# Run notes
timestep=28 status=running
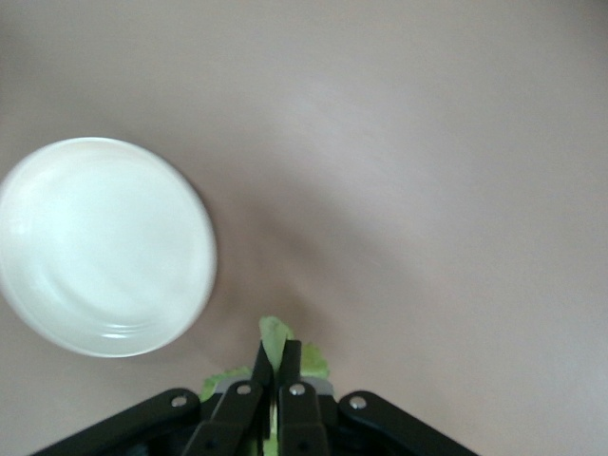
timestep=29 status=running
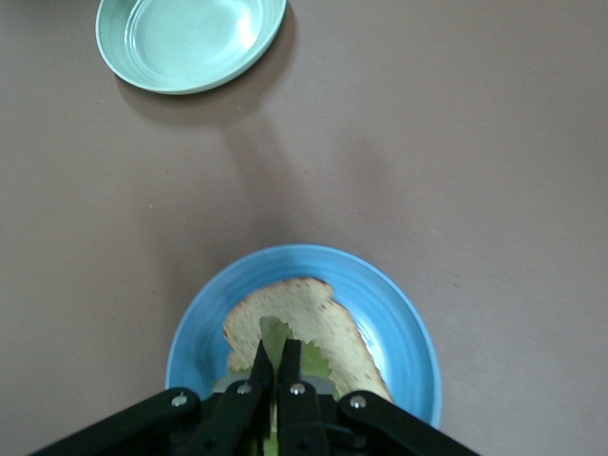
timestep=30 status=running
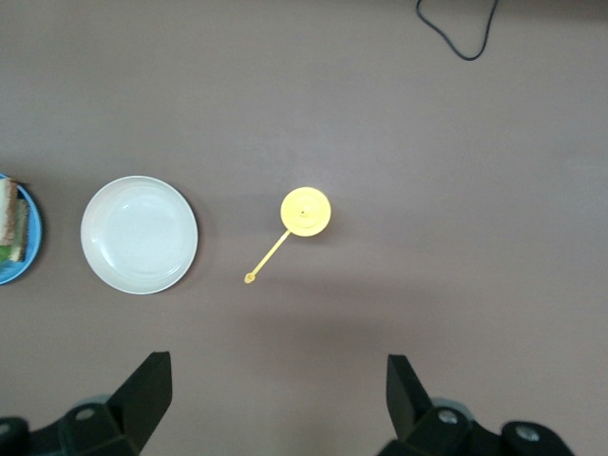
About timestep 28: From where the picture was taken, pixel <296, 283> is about 0.35 meters away.
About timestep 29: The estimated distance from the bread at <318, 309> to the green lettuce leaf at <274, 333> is 0.12 meters.
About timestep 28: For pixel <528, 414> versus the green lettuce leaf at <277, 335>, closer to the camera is the green lettuce leaf at <277, 335>.
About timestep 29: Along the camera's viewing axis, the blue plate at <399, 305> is 0.27 meters out.
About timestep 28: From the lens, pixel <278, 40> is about 0.31 meters away.
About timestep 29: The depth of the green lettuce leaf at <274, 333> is 0.16 meters.
